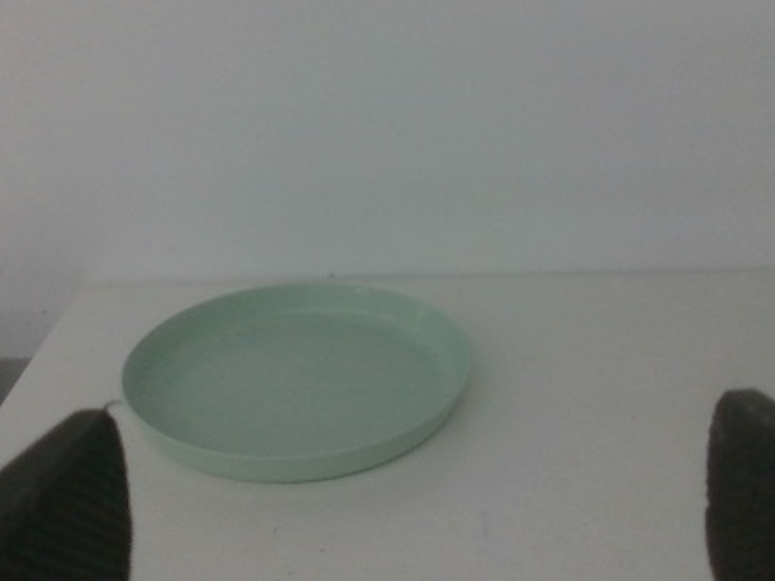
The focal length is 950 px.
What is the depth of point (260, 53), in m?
0.61
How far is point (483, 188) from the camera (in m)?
0.65
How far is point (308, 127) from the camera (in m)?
0.63
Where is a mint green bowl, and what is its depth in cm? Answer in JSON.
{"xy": [297, 379], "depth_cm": 53.1}
